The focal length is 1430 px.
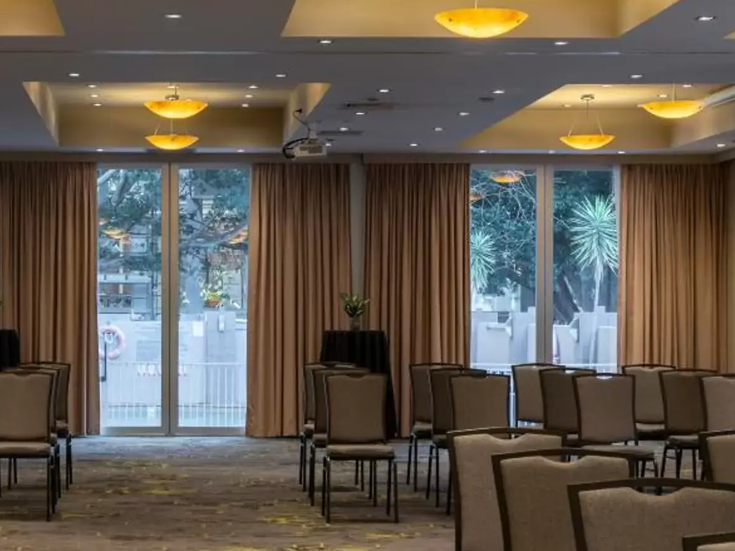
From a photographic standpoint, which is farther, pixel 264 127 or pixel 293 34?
pixel 264 127

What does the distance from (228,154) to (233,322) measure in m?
2.07

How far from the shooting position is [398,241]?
17754 mm

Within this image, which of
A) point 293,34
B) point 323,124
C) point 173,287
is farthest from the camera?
point 173,287

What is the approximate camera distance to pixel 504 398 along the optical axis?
34.5 feet

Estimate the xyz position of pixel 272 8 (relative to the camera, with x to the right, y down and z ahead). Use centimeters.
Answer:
(-61, -171, 926)

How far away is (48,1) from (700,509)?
730cm

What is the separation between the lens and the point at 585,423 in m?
10.7

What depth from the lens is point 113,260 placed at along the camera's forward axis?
1735 cm

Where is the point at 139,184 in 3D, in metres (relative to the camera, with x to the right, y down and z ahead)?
(-2.80, -1.13, 17.44)

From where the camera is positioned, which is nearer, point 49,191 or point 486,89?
point 486,89

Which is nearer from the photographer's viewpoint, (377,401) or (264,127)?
(377,401)

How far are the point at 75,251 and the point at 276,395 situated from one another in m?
2.99

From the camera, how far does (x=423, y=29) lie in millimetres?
10328

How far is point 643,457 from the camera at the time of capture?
660cm

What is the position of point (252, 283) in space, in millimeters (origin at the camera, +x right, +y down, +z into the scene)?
(-1407, 95, 17415)

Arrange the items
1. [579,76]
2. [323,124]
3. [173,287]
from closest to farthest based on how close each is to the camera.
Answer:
[579,76]
[323,124]
[173,287]

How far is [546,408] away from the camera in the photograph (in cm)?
1120

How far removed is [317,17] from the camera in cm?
1026

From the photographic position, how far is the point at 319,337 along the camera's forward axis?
57.7ft

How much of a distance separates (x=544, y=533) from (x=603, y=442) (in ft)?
20.6

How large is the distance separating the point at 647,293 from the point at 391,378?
3363mm

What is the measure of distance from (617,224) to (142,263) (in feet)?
19.4
